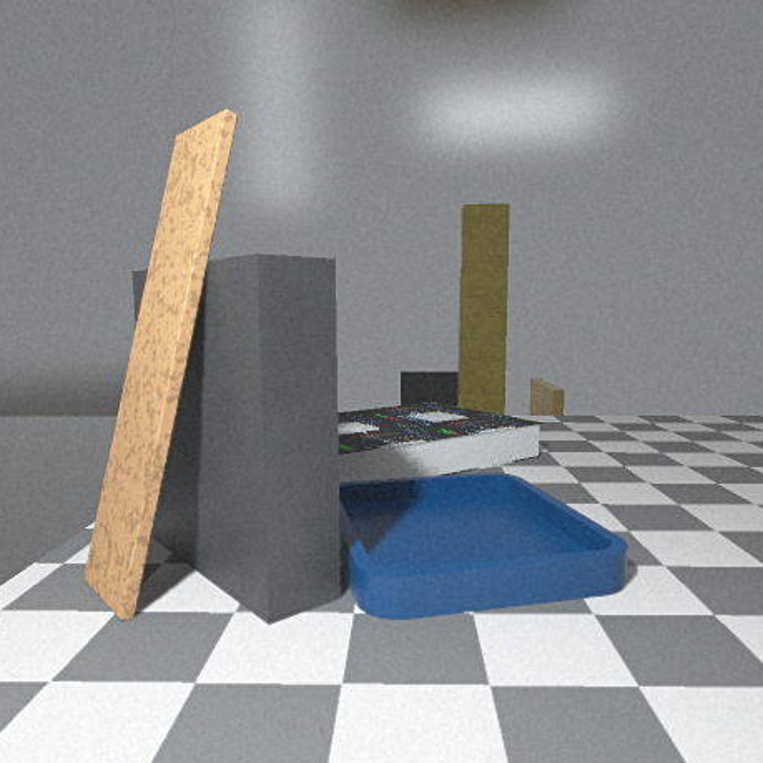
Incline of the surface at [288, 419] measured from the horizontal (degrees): 90
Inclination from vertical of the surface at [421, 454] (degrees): 0
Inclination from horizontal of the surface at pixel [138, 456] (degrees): 75
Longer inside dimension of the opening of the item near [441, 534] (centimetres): 12
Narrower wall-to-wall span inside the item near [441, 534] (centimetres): 11
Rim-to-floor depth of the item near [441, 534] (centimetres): 1
